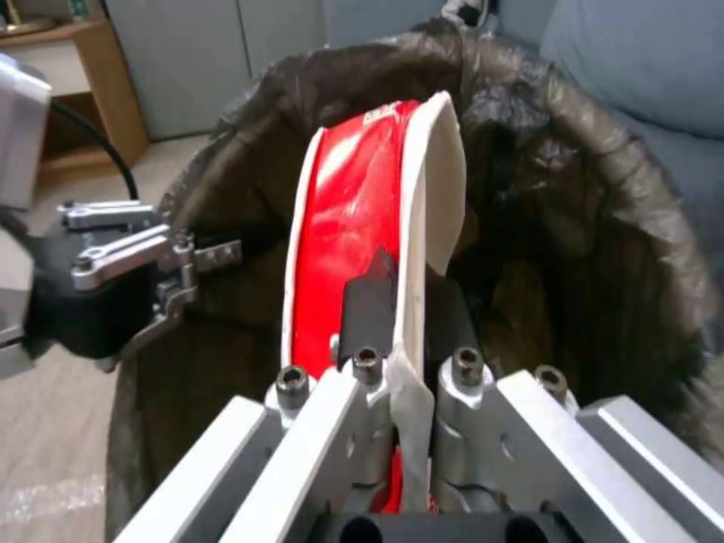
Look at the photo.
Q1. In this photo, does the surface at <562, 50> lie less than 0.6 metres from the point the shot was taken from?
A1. no

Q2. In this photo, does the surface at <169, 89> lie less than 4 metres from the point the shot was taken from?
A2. yes

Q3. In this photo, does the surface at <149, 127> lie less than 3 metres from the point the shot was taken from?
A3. yes

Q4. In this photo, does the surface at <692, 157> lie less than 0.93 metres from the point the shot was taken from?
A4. yes

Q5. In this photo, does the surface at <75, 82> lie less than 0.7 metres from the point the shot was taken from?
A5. no

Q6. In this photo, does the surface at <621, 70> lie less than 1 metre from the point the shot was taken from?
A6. yes

